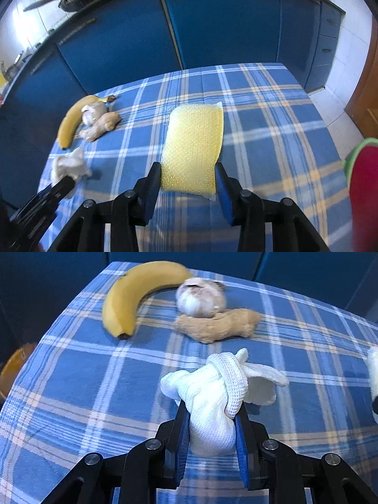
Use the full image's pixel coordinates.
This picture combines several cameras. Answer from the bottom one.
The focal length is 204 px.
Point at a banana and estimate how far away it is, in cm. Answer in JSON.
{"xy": [133, 296], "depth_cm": 19.5}
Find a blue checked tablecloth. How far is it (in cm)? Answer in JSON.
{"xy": [86, 391], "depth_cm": 14.0}
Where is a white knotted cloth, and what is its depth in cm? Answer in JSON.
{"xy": [215, 391], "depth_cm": 10.2}
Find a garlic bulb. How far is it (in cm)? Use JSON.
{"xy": [200, 299], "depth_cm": 20.3}
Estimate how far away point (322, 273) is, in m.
0.545
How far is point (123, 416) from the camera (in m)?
0.135
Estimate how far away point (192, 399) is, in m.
0.104
